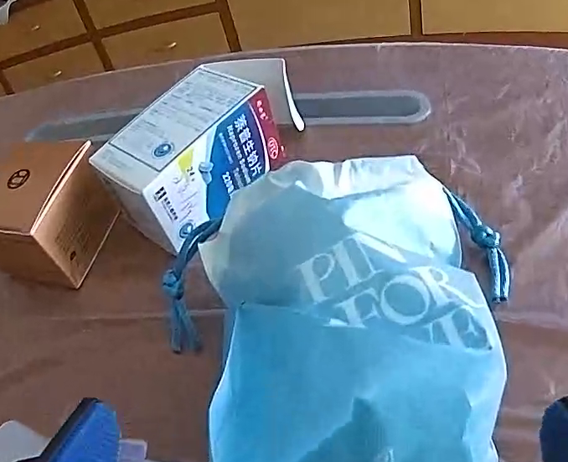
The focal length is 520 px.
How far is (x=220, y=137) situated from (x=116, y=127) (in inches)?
4.88

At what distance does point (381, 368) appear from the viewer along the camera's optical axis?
12.5 centimetres

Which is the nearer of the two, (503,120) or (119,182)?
(119,182)

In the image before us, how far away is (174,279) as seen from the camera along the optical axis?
0.691 feet

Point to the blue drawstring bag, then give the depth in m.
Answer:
[358, 345], 0.131 m

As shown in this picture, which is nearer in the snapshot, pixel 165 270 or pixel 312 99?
pixel 165 270

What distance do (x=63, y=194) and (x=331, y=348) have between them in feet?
0.50

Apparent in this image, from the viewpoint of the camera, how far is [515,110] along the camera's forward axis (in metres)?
0.25

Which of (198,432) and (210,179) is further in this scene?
(210,179)

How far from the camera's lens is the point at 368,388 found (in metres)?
0.12

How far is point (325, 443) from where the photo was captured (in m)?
0.12

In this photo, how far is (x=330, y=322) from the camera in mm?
138

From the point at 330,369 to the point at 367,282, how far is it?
2.9 centimetres

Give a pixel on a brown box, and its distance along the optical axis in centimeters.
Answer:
[40, 211], 21.2 centimeters

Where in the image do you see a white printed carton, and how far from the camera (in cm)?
(199,157), 22.0 cm

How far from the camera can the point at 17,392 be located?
208mm

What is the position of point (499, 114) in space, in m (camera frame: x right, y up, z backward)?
(0.113, 0.064, -0.253)

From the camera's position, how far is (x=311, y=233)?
161 mm

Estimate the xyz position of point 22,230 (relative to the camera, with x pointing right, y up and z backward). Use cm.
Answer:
(-11.6, 0.2, -20.7)
